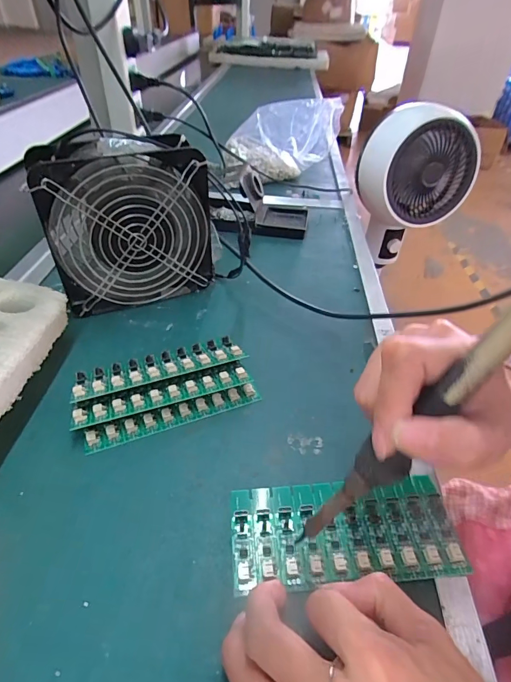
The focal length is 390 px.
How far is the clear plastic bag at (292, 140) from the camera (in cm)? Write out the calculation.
Edge pixels: (228, 140), (335, 140)
Real span ≈ 18.9 cm
Span in pixels = 335 - 228 = 107 px
Depth = focal length * real span / span in pixels = 390 * 18.9 / 107 = 68.9 cm
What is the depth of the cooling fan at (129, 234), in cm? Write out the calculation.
Edge pixels: (27, 190), (208, 190)
Real span ≈ 17.8 cm
Span in pixels = 208 - 27 = 181 px
Depth = focal length * real span / span in pixels = 390 * 17.8 / 181 = 38.4 cm
